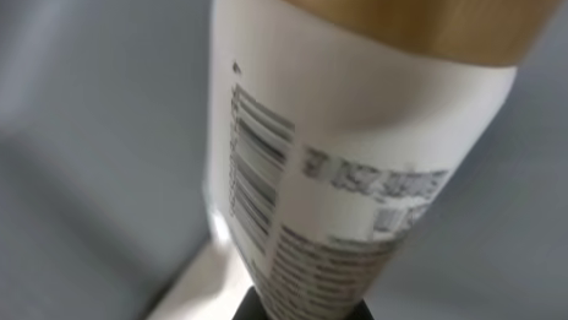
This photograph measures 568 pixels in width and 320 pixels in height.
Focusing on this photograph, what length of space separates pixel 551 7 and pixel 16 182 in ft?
0.625

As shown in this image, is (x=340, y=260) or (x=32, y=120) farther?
(x=32, y=120)

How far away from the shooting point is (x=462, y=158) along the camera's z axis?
0.359ft

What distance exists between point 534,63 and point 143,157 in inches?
4.95

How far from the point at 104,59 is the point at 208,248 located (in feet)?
0.246

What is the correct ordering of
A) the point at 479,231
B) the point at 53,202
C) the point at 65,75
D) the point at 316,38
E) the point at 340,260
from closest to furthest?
the point at 340,260, the point at 316,38, the point at 479,231, the point at 65,75, the point at 53,202

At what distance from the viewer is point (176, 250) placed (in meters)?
0.155

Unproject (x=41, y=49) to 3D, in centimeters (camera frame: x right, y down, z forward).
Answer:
(-8.0, -3.6, 13.4)

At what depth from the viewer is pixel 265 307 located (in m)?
0.080

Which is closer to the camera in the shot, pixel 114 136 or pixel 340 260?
pixel 340 260

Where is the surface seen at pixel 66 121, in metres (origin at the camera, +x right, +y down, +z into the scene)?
(-0.079, -0.014, 0.146)

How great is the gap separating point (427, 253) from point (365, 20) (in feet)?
0.245

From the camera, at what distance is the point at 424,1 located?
9.8 centimetres

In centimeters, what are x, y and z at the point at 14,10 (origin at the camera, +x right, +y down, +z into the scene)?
(-8.2, -4.6, 12.4)

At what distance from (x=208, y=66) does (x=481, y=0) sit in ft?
0.259

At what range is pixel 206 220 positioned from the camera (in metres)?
0.146

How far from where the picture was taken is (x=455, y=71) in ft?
0.333

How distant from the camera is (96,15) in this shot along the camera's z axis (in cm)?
12.8

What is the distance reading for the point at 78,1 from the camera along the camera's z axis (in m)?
0.126

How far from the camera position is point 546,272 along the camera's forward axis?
116 mm

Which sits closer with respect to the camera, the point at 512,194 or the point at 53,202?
the point at 512,194

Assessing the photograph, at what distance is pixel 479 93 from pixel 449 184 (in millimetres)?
28

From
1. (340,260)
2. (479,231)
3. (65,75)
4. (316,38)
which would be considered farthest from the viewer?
(65,75)
